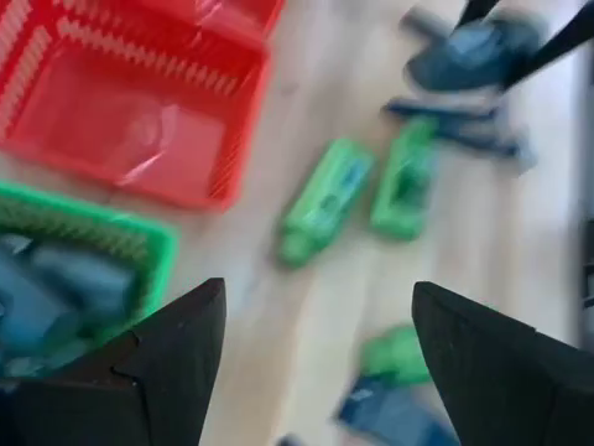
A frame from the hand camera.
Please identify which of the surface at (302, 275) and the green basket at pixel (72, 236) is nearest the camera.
The green basket at pixel (72, 236) is nearer the lens.
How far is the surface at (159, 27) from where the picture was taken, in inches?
Roughly 9.6 in.
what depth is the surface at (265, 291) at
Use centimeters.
The depth is 26.7 cm.
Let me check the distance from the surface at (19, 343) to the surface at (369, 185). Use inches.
Roughly 9.5 in in a straight line.
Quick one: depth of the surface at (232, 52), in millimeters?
Around 253 mm.
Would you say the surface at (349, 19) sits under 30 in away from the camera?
Yes
